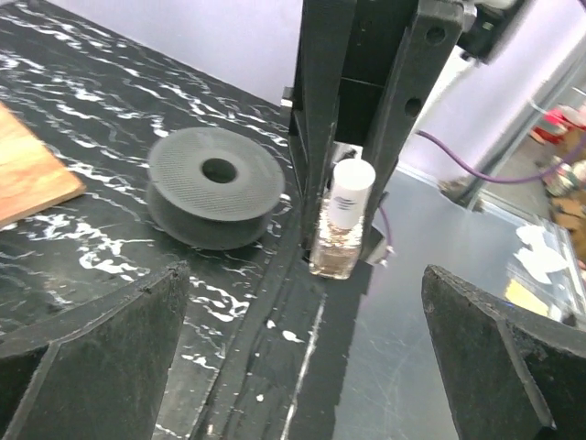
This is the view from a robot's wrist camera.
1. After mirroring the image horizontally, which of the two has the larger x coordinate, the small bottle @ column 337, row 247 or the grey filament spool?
the grey filament spool
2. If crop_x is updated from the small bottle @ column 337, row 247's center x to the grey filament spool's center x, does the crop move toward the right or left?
left
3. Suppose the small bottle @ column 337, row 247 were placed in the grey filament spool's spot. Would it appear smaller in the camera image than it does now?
yes
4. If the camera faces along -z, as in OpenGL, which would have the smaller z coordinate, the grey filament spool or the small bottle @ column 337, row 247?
the grey filament spool
